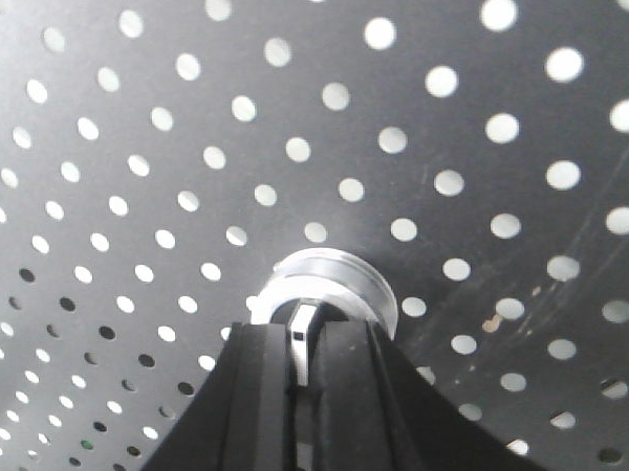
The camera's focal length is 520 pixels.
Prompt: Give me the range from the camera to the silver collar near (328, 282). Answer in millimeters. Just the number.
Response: 124

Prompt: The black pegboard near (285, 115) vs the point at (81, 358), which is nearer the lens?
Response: black pegboard near (285, 115)

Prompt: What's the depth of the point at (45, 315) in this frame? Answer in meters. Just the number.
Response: 0.18

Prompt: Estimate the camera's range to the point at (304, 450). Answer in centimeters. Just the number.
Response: 15

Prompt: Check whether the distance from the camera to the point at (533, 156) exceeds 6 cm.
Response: Yes

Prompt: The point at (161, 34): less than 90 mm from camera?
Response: No

